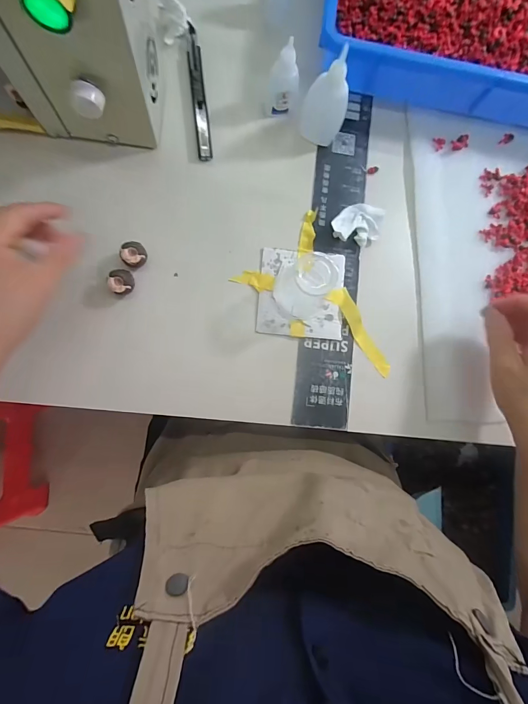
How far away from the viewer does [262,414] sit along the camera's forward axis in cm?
35.9

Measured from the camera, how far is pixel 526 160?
0.41m

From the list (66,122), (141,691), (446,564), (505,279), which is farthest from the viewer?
(505,279)

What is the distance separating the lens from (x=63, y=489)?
1.05 m

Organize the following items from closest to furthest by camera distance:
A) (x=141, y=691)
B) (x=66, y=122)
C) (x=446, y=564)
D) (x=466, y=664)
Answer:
(x=141, y=691) → (x=466, y=664) → (x=446, y=564) → (x=66, y=122)

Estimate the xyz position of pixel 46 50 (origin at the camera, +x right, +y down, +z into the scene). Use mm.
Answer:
(-166, -230, 265)

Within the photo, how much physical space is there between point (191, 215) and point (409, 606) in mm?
379

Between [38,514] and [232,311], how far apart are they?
1052 millimetres

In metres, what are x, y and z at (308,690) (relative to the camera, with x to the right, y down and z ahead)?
(0.022, 0.169, 0.174)

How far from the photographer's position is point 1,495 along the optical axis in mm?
856

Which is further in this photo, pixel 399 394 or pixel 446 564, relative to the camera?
pixel 399 394

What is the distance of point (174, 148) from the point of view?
370 millimetres

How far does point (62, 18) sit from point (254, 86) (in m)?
0.22

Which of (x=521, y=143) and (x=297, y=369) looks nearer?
(x=297, y=369)

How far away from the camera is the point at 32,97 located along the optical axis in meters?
0.30

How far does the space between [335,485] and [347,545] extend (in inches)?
2.99

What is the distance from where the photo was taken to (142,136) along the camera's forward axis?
34.9 cm

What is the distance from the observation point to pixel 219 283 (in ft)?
1.19

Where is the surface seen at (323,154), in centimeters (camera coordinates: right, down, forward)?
(6.6, -22.1, 38.9)

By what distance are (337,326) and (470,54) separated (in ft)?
1.12

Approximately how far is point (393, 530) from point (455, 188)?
14.54 inches

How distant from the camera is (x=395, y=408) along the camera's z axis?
37.0cm

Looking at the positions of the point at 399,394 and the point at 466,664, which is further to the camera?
the point at 399,394
